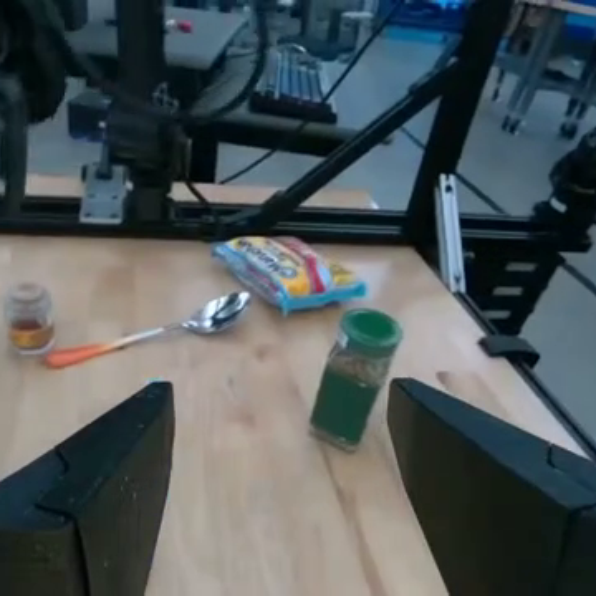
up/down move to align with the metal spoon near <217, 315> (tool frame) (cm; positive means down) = 13.3
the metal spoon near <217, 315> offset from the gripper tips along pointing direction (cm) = 38.9
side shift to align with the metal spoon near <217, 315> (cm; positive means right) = -2.1
